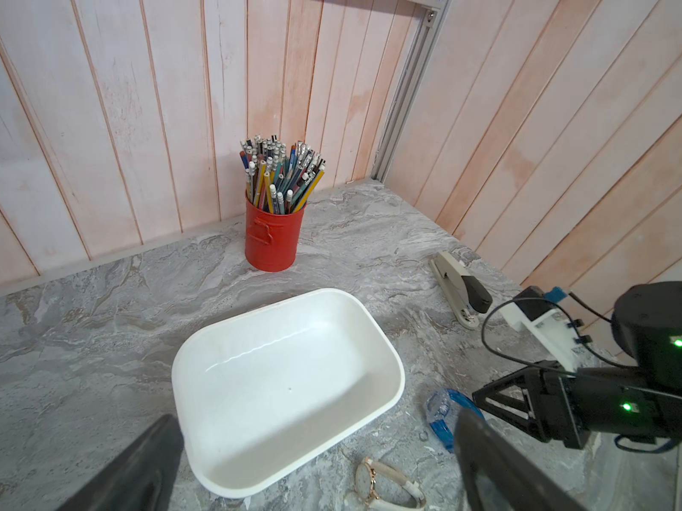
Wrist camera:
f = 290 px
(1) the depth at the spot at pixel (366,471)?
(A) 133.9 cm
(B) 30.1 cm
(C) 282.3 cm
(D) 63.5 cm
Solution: B
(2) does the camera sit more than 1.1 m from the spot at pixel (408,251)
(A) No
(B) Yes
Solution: A
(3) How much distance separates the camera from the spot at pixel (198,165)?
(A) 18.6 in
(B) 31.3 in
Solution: A
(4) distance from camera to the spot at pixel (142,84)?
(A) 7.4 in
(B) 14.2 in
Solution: B
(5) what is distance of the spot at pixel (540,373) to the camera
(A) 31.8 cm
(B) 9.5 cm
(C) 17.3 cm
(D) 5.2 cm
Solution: A
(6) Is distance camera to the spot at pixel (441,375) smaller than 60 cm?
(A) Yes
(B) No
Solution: A
